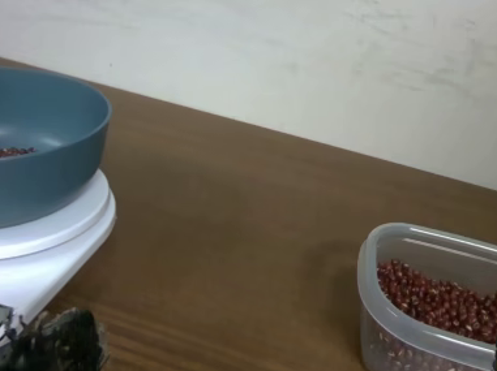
### By how much, and which way, is the scale at pixel x=21, y=238 off to the side of the gripper?
[A] 19 centimetres left
[B] 19 centimetres right
A

### Tell me the distance from the camera to the scale at pixel x=21, y=238.
[A] 28 centimetres
[B] 52 centimetres
[C] 15 centimetres
A

